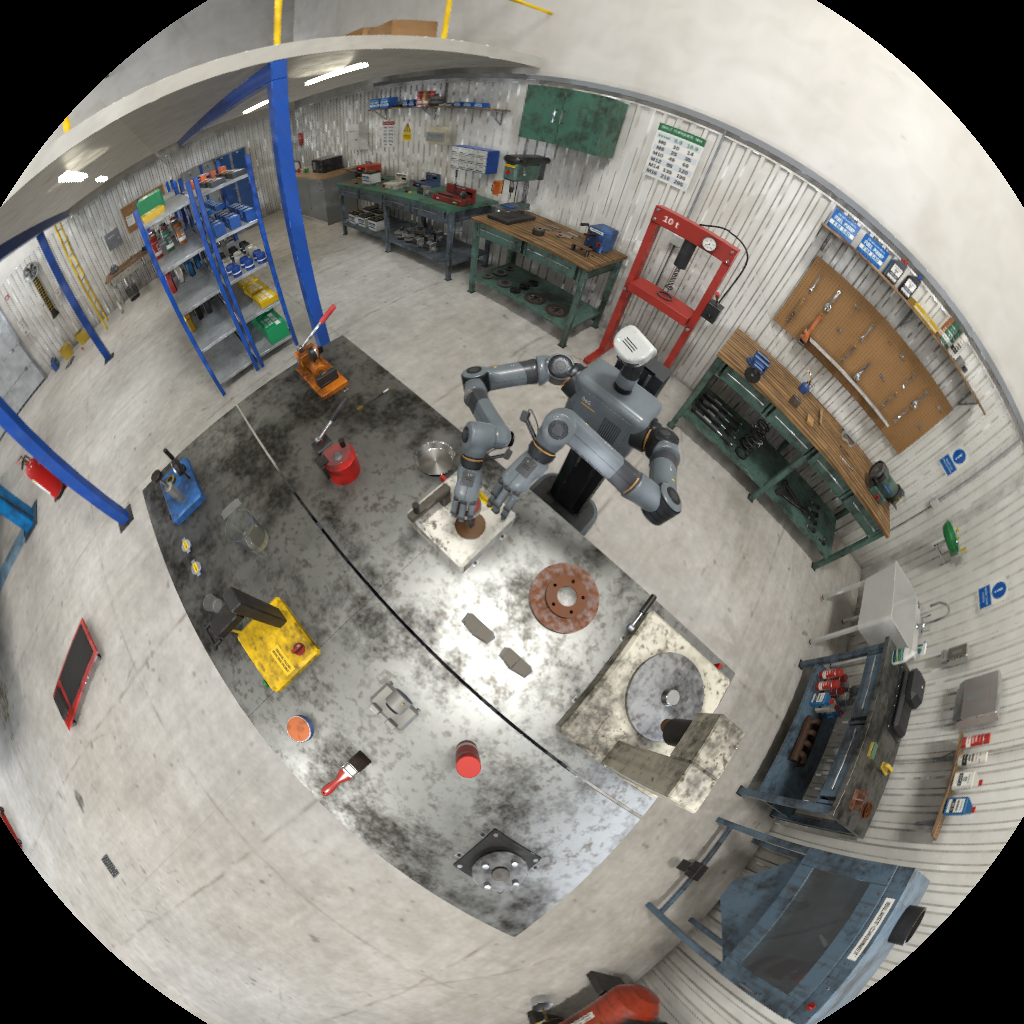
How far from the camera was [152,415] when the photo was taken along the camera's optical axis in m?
2.154

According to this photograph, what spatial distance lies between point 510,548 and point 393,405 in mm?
782

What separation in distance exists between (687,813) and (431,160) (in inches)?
263.31

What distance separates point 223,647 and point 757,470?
3580 millimetres

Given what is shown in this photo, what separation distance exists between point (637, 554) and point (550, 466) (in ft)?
2.759

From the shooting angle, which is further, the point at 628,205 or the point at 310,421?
the point at 628,205

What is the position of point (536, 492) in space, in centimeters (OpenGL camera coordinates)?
(14.1, 11.2, -206.0)

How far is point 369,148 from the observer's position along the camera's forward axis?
9.831 ft

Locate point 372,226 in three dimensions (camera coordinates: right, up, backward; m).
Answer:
(-1.864, 3.815, -3.474)

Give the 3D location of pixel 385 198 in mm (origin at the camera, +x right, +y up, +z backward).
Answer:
(-1471, 3644, -2861)

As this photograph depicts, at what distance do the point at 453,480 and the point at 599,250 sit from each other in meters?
2.567

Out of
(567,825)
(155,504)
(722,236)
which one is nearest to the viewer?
(567,825)

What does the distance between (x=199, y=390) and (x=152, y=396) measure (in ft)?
2.605

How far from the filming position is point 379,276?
3295mm

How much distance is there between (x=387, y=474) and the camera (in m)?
1.273

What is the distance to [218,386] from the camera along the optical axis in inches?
87.90

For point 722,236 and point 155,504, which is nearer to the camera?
point 155,504

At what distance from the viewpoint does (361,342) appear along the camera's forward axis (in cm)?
276.6

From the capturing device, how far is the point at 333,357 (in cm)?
150.0

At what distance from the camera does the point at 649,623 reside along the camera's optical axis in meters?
1.079

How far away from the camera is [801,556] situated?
8.158 feet

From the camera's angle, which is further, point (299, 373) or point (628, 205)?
point (628, 205)

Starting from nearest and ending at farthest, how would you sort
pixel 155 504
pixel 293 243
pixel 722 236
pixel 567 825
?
pixel 567 825 < pixel 155 504 < pixel 293 243 < pixel 722 236
